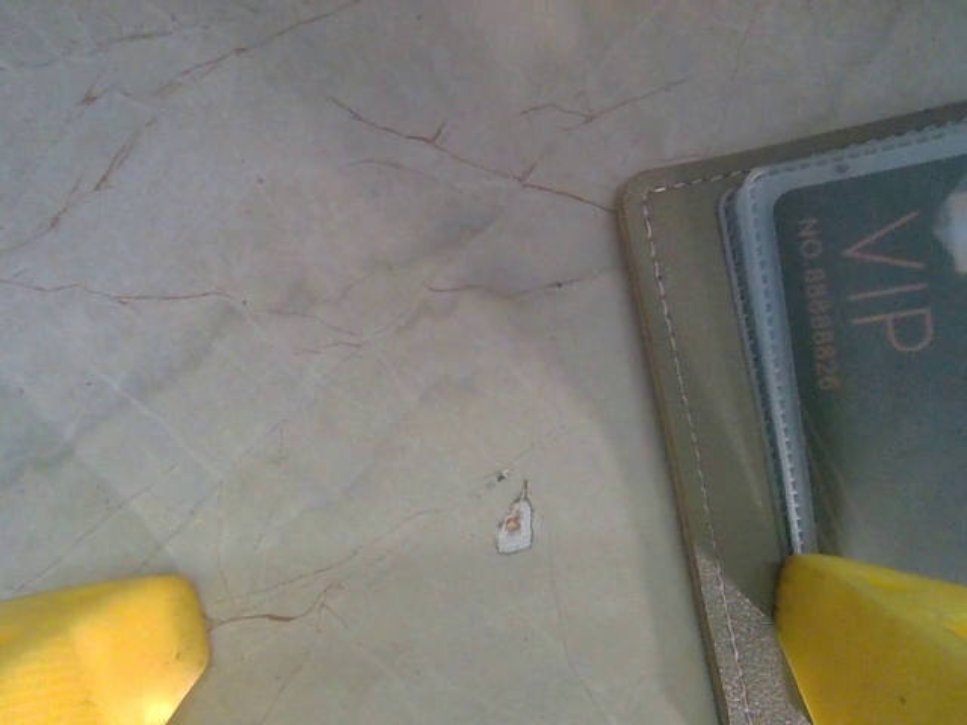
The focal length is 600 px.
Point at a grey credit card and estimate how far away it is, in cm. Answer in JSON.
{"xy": [848, 240], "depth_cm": 8.5}
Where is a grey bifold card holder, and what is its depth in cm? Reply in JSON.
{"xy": [801, 265], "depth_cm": 8.6}
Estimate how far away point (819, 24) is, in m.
0.091
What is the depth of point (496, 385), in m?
0.091
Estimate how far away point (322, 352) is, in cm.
8.9
